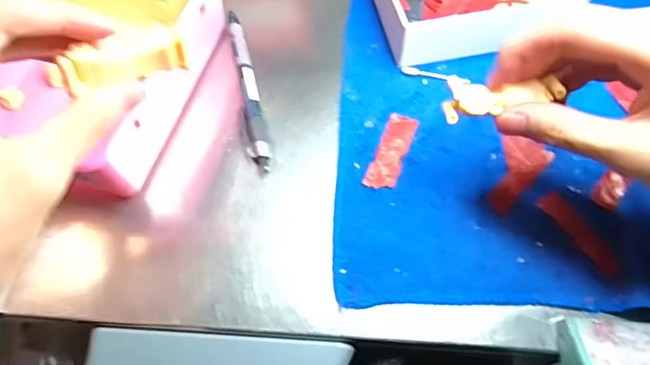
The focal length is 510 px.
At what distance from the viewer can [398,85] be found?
36.3 centimetres

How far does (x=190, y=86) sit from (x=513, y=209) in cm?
23.7

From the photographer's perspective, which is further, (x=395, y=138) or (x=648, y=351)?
(x=395, y=138)

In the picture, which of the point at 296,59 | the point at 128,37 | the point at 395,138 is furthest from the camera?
the point at 296,59

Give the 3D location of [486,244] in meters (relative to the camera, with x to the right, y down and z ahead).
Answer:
(0.100, 0.039, 0.313)

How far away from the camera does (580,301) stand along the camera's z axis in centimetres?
29.6

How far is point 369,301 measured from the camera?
29.9 cm

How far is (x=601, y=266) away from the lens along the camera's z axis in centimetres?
30.5

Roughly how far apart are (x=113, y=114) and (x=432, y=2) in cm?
26.3

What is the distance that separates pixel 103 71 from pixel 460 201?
0.719 ft

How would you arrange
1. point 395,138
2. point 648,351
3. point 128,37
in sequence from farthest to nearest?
point 395,138, point 648,351, point 128,37

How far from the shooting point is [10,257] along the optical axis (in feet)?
0.637

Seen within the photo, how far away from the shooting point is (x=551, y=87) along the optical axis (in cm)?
25.2

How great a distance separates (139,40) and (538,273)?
255 millimetres

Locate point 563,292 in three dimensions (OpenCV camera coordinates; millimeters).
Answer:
(142, 65, 300)

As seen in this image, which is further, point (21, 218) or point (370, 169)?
point (370, 169)

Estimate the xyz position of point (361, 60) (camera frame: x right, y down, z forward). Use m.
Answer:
(0.027, -0.090, 0.372)

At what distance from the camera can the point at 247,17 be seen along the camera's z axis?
61.6cm

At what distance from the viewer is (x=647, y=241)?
1.034ft

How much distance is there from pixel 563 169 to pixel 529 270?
74 mm

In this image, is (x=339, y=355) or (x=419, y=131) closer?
(x=339, y=355)

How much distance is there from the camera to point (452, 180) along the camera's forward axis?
0.331 metres

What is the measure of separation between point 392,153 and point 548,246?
0.370ft
